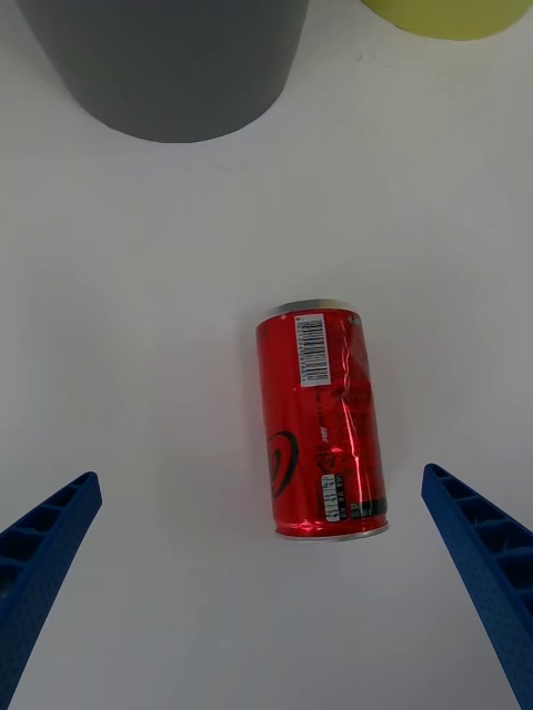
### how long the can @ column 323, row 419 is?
10.3 cm

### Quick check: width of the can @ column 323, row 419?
5.1 cm

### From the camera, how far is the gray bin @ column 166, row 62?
21.3 cm

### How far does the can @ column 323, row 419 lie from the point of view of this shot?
18.8 cm

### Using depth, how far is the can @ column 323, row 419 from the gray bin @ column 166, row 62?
18.9 cm

